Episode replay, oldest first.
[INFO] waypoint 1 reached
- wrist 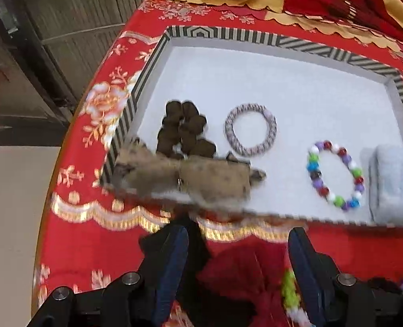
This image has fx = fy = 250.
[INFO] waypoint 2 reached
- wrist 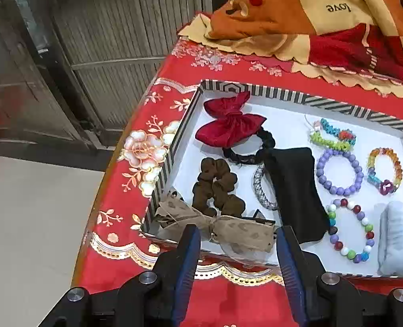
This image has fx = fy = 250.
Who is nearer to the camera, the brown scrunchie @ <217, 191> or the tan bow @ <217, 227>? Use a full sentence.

Measured from the camera, the closer of the brown scrunchie @ <217, 191> and the tan bow @ <217, 227> is the tan bow.

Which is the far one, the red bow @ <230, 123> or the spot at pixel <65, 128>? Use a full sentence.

Checking the red bow @ <230, 123> against the spot at pixel <65, 128>, the farther from the camera turns out to be the spot at pixel <65, 128>.

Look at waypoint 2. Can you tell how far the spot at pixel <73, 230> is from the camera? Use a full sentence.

The range from the camera to the spot at pixel <73, 230> is 45.7 inches.

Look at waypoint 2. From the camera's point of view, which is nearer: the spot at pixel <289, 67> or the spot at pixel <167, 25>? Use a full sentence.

Looking at the spot at pixel <289, 67> and the spot at pixel <167, 25>, what sits nearer the lens is the spot at pixel <289, 67>.

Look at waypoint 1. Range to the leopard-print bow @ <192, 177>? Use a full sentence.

Seen from the camera, the leopard-print bow @ <192, 177> lies at a depth of 7.7 inches.

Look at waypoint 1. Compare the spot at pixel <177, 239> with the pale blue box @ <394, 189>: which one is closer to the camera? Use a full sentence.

In the comparison between the spot at pixel <177, 239> and the pale blue box @ <394, 189>, the closer to the camera is the spot at pixel <177, 239>.

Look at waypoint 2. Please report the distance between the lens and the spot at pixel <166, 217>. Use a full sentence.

The spot at pixel <166, 217> appears at a camera distance of 9.1 inches.

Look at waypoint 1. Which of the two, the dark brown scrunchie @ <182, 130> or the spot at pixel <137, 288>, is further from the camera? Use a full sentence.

Measured from the camera, the farther of the dark brown scrunchie @ <182, 130> and the spot at pixel <137, 288> is the dark brown scrunchie @ <182, 130>.

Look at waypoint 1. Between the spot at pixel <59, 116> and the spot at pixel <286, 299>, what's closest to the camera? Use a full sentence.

Out of the spot at pixel <59, 116> and the spot at pixel <286, 299>, closest to the camera is the spot at pixel <286, 299>.

